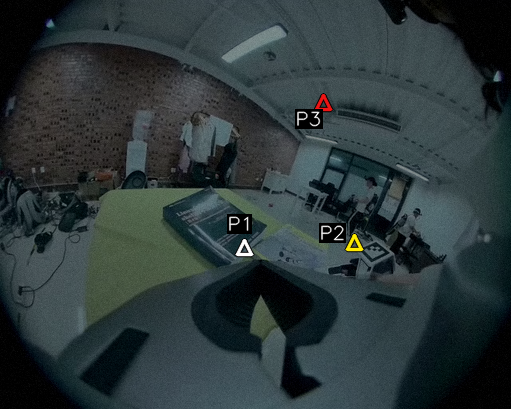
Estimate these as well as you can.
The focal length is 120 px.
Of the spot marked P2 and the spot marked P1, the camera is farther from the spot marked P2.
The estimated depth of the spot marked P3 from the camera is 219 centimeters.
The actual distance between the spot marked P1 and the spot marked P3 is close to 360 centimeters.
